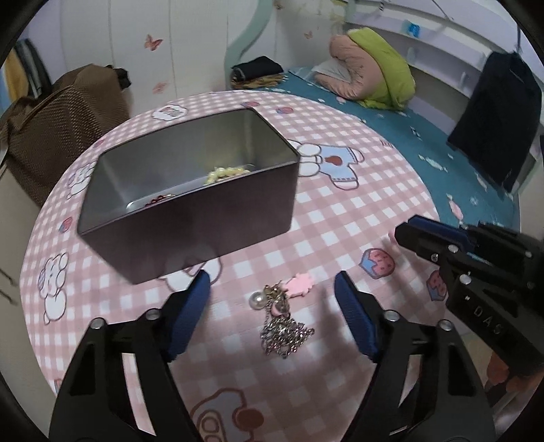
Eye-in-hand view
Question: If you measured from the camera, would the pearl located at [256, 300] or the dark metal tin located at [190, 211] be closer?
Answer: The dark metal tin.

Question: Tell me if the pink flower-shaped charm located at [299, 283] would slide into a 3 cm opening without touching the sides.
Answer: Yep.

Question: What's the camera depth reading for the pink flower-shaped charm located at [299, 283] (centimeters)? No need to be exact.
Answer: 13 cm.

